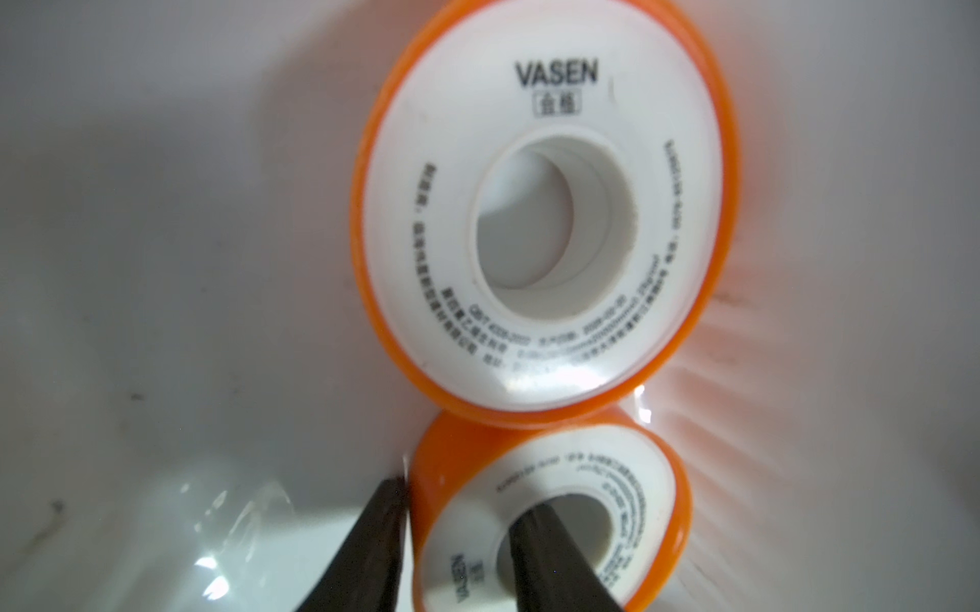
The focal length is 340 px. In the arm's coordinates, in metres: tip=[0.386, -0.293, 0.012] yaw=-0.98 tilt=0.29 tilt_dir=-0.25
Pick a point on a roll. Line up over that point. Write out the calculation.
Roll: pixel (628, 528)
Where the gripper would land: (467, 496)
Error right in the image ~ 0.035 m
Error up in the image ~ 0.003 m
Image right, in the arm's axes = (cos(yaw), sin(yaw)) = (cos(-0.98), sin(-0.98)) = (0.557, -0.830)
Image up, in the arm's axes = (-sin(yaw), cos(yaw)) = (0.830, 0.557)
Move = error right * image right + error up * image up = 0.035 * (0.557, -0.830) + 0.003 * (0.830, 0.557) = (0.022, -0.027) m
New position = tip + move = (0.386, -0.293) + (0.022, -0.027) = (0.408, -0.320) m
Distance to move = sqrt(0.022**2 + (-0.027)**2) = 0.035 m
Lined up before moving (within 0.02 m)? 0.035 >= 0.02, so no
